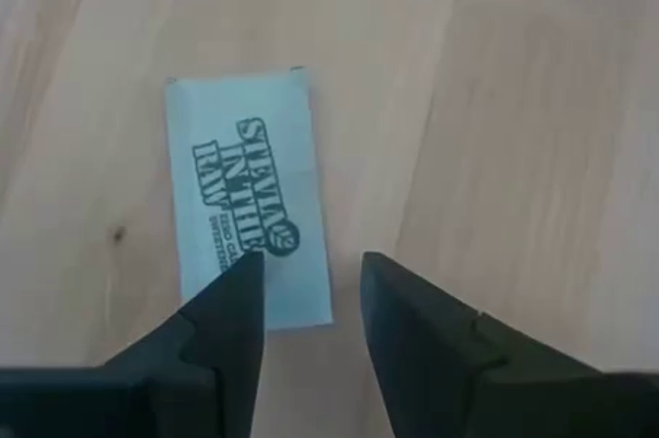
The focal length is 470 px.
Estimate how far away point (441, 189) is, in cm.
11.6
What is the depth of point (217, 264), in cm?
11.3
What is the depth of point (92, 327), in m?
0.110
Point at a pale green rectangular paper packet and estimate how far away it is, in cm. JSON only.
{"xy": [240, 116], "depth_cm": 11.8}
